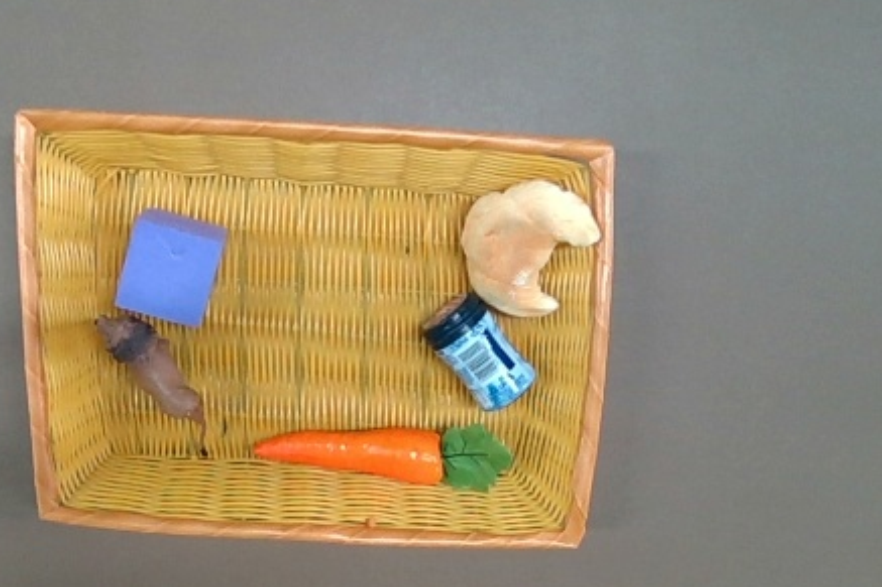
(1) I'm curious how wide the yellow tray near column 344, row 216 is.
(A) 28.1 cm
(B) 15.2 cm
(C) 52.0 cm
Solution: A
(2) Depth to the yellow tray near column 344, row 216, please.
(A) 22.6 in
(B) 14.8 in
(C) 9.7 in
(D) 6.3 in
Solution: A
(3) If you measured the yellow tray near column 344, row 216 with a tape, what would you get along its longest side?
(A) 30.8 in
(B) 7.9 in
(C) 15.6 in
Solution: C
